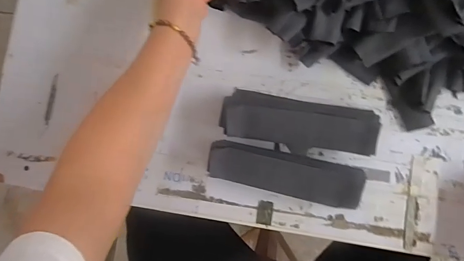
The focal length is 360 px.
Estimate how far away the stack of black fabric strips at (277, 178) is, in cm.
48.2
